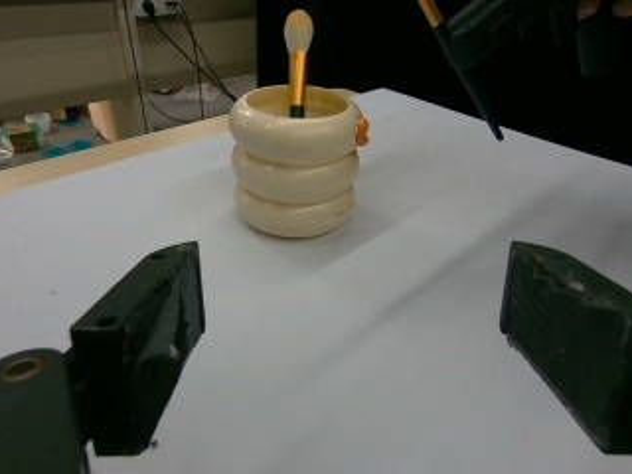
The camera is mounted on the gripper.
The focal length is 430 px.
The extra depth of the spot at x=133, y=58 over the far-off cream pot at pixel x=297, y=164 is 127.2 centimetres.
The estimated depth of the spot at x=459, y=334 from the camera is 27.3 centimetres.
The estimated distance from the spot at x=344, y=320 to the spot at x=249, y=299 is 6.6 centimetres.
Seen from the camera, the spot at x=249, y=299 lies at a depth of 29.0 centimetres.
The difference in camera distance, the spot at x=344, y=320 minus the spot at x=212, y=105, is -191.0 centimetres.
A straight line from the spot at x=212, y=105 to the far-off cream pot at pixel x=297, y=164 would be 204.9 centimetres long.
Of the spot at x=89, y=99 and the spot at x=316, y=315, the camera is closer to the spot at x=316, y=315.
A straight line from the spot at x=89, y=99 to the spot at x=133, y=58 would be 22.1 centimetres long.
